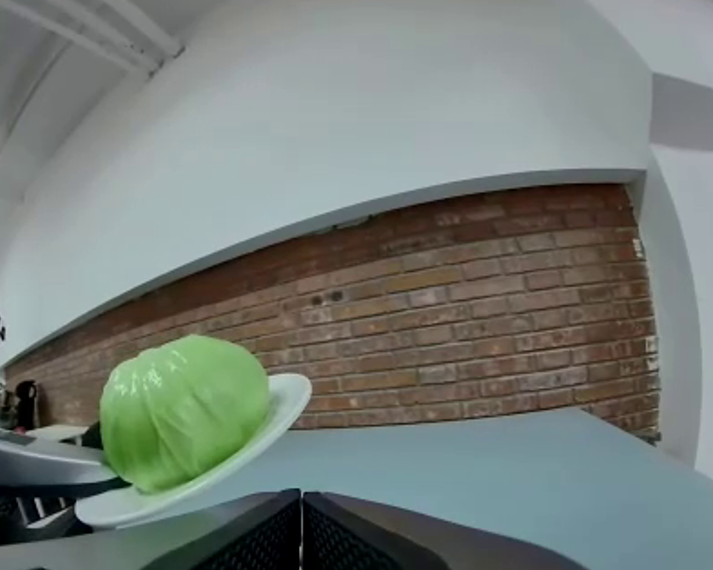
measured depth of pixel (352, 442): 67 cm
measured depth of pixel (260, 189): 87 cm
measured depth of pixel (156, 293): 106 cm
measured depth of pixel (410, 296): 84 cm
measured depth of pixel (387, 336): 83 cm
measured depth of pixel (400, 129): 80 cm
